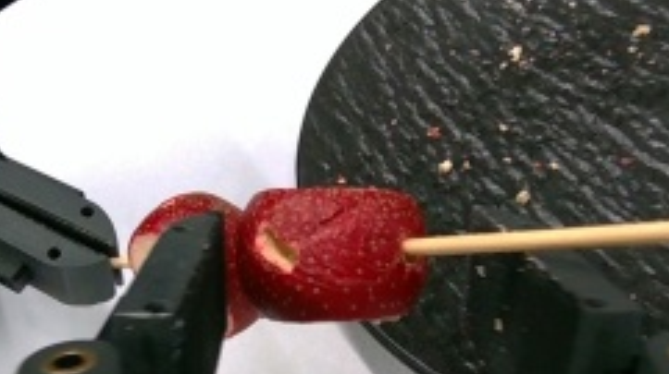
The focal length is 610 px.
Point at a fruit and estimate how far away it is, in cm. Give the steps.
Location: (326, 264)
Opposite edges: (240, 253), (403, 253)
Size in pixels = 403 - 240 = 163 px
Actual size ≈ 2.6 cm
Depth = focal length × actual size / size in pixels = 610 × 2.6 / 163 = 9.7 cm
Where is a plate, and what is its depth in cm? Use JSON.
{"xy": [537, 81], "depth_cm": 19.4}
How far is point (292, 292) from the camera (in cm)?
9.4
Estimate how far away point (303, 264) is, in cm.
9.4
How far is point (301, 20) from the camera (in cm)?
29.0
